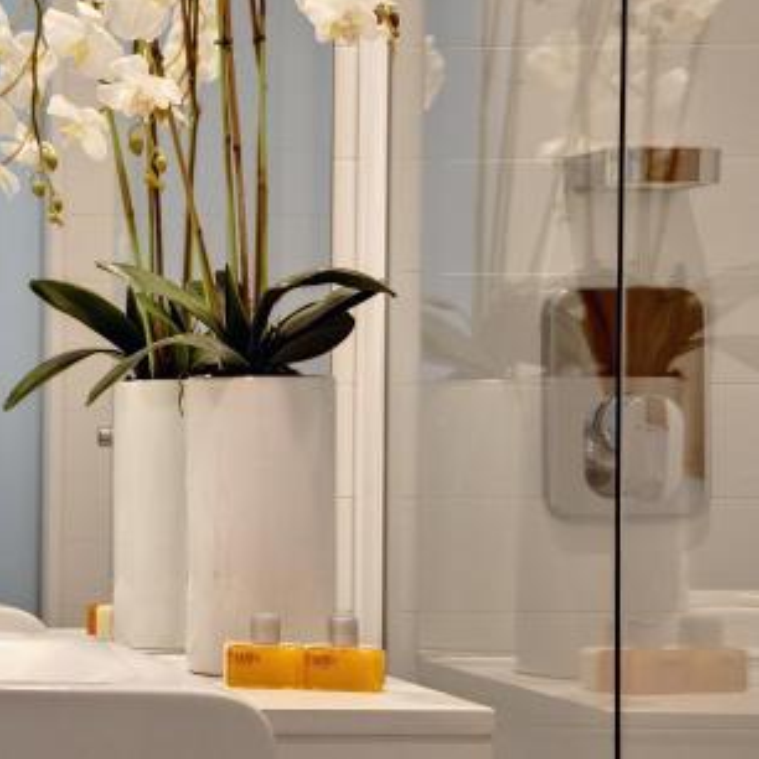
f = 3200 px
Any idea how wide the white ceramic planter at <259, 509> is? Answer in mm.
105mm
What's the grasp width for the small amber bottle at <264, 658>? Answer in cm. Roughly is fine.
I'd put it at 5cm.
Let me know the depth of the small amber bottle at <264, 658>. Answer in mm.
About 2226mm from the camera.
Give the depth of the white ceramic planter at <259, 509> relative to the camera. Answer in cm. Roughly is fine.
About 232cm from the camera.
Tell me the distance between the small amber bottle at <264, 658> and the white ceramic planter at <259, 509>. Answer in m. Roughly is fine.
0.14m or so.
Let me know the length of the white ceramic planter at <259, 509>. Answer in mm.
It's about 218mm long.
